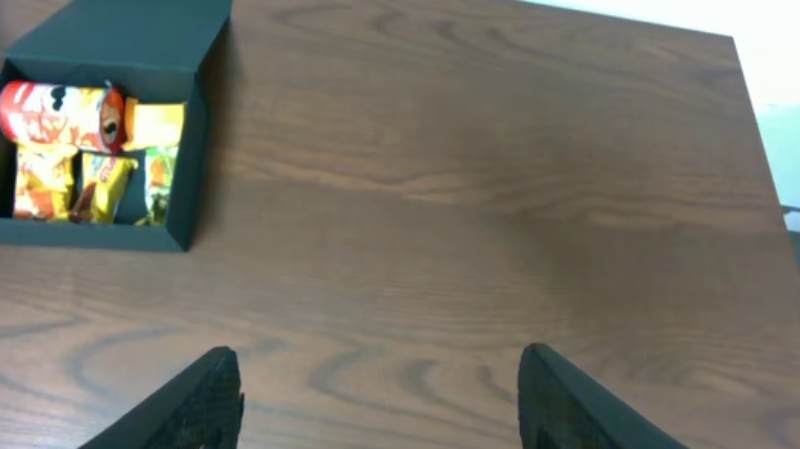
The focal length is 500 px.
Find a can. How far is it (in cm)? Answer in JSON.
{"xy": [51, 115], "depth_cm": 50.2}
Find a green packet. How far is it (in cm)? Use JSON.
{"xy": [160, 155], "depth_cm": 55.0}
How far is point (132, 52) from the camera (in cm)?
54.3
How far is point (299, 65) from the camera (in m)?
0.649
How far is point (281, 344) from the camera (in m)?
0.506
